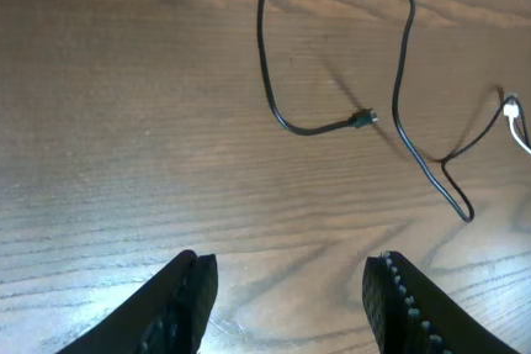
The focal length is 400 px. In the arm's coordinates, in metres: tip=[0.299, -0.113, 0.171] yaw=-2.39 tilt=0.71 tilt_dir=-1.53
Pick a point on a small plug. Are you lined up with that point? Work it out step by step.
Small plug: pixel (364, 117)
Going straight down, the gripper lands at: (147, 199)
Error right in the picture ≈ 0.168 m
Error up in the picture ≈ 0.061 m
Picture right, in the arm's axes = (cos(yaw), sin(yaw)) = (cos(-2.39), sin(-2.39)) = (-0.731, -0.683)
Picture up, in the arm's axes = (-sin(yaw), cos(yaw)) = (0.683, -0.731)
Move = error right × picture right + error up × picture up = 0.168 × (-0.731, -0.683) + 0.061 × (0.683, -0.731) = (-0.081, -0.159) m
New position = tip + move = (0.299, -0.113) + (-0.081, -0.159) = (0.218, -0.272) m
Length of the move = √((-0.081)² + (-0.159)²) = 0.178 m
Lined up (within 0.02 m)? 0.178 ≥ 0.02, so no
